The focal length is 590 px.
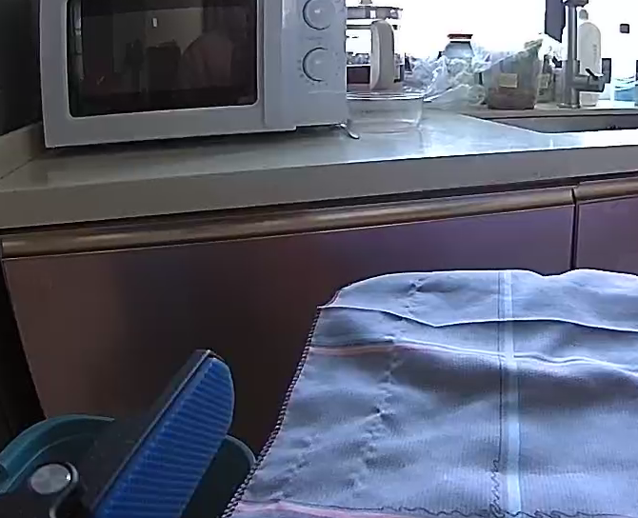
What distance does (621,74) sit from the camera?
1.26 m

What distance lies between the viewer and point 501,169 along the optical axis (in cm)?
68.0

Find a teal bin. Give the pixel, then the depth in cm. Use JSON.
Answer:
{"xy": [28, 450], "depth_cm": 39.2}

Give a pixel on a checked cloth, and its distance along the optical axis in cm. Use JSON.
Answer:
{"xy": [556, 485], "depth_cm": 25.2}

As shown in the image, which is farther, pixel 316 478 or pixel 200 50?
pixel 200 50

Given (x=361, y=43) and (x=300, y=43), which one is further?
(x=361, y=43)

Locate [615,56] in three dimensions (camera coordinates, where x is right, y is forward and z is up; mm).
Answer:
(715, 1241, 495)

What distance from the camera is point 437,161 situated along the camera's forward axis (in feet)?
2.17

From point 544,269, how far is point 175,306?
1.545 feet

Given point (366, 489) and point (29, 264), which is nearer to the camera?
point (366, 489)

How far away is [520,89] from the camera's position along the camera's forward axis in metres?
1.15

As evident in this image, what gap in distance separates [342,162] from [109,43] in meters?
0.39

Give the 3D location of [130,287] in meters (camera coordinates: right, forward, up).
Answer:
(-0.214, 0.639, -0.035)

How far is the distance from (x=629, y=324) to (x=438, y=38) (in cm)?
105.8

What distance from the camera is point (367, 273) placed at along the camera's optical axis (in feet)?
2.25

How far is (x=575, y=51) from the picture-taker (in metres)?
1.16

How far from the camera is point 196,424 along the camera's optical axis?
0.351 ft

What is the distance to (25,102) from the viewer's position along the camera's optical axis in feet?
2.69

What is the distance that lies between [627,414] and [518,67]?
3.267 feet
